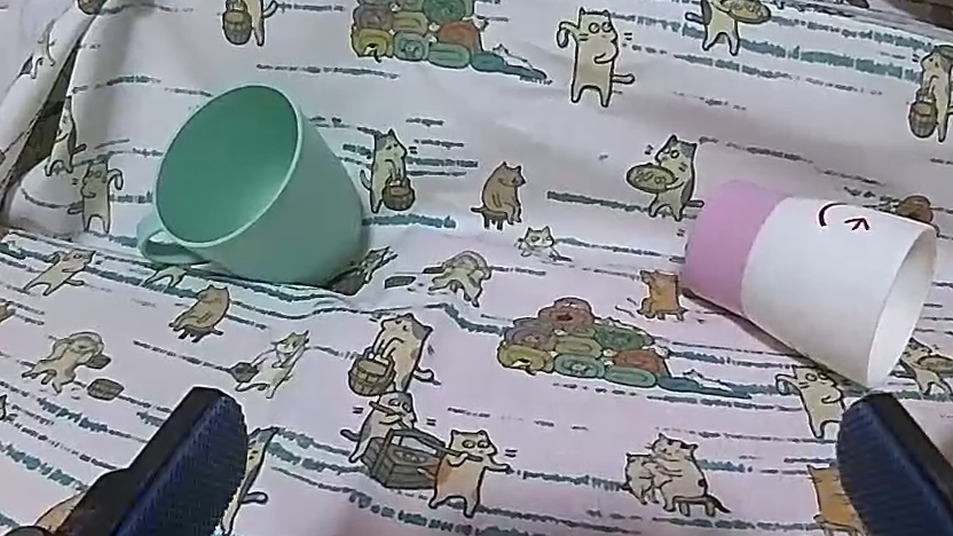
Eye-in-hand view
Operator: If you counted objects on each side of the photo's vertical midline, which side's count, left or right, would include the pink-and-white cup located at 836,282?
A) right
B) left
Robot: A) right
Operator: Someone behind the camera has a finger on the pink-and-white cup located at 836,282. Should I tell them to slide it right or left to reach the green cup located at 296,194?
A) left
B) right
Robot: A) left
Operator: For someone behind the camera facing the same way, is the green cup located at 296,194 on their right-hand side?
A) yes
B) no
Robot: B) no
